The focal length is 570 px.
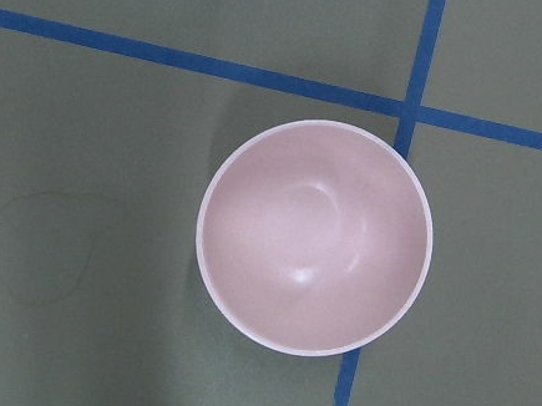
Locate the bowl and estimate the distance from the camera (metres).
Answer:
(313, 238), 0.352 metres

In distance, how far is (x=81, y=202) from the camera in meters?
0.35

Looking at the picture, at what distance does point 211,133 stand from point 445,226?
0.519 feet

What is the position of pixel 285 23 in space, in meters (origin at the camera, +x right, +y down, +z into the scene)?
(0.009, -0.109, 0.345)

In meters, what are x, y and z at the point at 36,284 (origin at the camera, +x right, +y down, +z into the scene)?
(-0.144, 0.050, 0.350)

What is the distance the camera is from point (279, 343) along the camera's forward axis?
0.31 m

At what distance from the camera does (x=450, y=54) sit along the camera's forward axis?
35.5 cm

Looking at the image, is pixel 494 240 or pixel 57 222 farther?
pixel 494 240

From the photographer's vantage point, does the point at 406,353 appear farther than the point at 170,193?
Yes

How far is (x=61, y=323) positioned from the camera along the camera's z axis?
13.95 inches

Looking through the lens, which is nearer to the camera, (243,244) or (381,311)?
(381,311)

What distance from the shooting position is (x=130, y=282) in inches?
13.99

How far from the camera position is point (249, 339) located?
36.8 centimetres

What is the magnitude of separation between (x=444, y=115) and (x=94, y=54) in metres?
0.22

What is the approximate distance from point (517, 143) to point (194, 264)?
215mm

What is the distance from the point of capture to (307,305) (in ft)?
1.10

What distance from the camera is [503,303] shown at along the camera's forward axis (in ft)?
1.23

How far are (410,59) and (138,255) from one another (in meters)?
0.21
